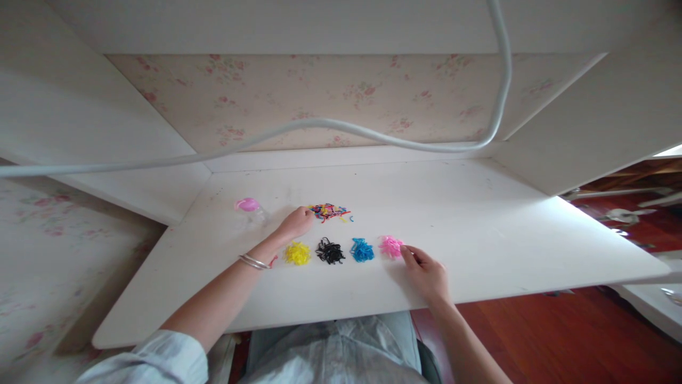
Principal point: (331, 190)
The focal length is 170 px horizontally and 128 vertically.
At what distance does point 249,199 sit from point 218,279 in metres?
0.189

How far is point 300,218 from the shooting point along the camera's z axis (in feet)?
1.228

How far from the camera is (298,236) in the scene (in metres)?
0.358

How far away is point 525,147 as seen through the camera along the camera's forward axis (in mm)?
622

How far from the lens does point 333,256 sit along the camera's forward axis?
391mm

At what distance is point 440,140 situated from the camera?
662 mm

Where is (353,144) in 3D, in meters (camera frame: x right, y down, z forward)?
(0.081, -0.231, 0.620)

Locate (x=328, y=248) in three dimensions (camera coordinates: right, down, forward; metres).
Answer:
(-0.009, 0.182, 0.400)

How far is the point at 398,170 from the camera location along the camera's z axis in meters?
0.653

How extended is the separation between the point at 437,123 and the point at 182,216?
928 mm

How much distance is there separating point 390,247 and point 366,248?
6.0 cm

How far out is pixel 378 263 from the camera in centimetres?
38.3

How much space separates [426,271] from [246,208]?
15.69 inches

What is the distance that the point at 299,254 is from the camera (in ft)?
1.261

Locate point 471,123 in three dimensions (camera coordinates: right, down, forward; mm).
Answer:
(506, -324, 598)

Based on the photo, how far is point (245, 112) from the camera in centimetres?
46.0

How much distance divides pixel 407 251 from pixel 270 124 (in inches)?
22.93
